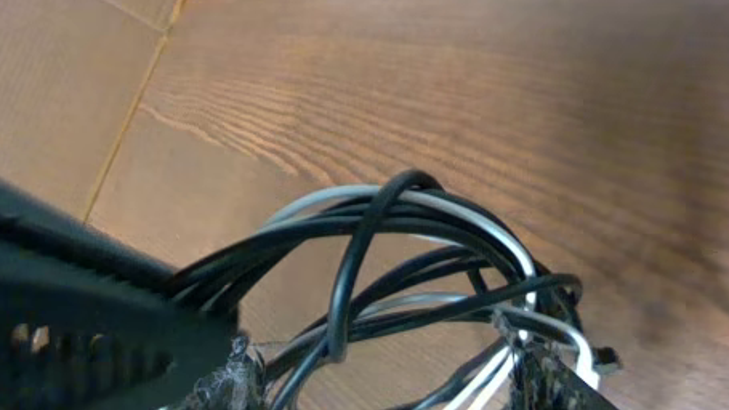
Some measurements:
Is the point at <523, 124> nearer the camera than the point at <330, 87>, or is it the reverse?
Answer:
The point at <523, 124>, I think.
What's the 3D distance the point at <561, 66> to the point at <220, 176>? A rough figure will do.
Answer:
They're about 0.39 m apart.
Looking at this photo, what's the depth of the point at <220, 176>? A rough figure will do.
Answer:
0.59 m, roughly.
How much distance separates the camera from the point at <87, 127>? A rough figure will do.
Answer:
0.79 m.
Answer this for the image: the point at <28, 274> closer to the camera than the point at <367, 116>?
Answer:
Yes.
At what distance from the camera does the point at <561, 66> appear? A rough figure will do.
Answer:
Depth: 0.35 m.
